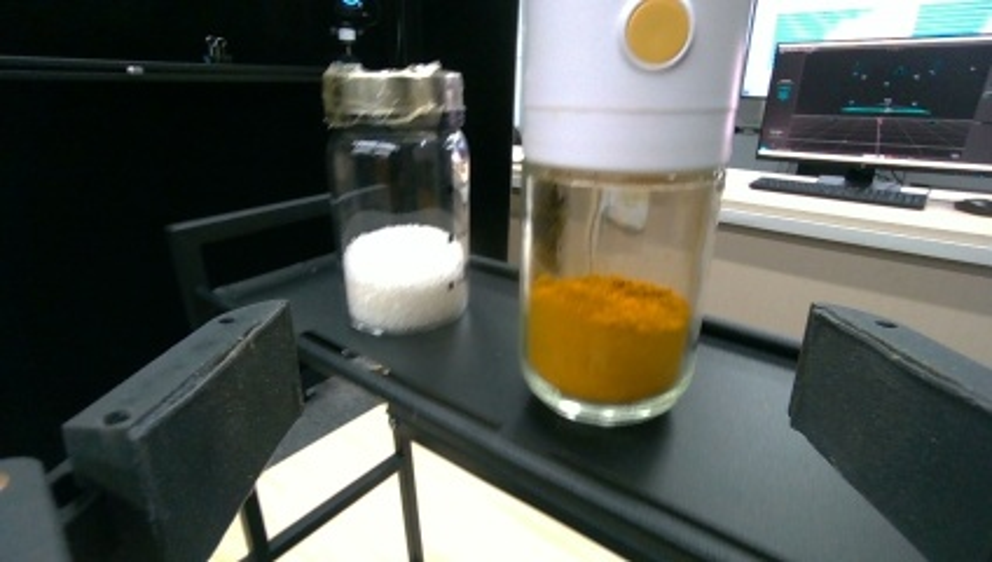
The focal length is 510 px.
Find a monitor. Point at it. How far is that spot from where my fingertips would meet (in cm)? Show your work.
Where the fingertips would meet: pixel (535, 310), depth ≈ 11.2 cm
Monitor: pixel (878, 106), depth ≈ 155.5 cm
Ahead = object depth - fingertip depth = 155.5 - 11.2 = 144.3 cm
Right of the fingertips ≈ 117.2 cm
Down from the fingertips ≈ -54.3 cm
Distance = √(ahead² + right² + down²) = √(144.3² + 117.2² + (-54.3)²) = 193.7 cm
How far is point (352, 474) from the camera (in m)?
0.571
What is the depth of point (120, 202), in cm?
104.7
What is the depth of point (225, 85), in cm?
119.5
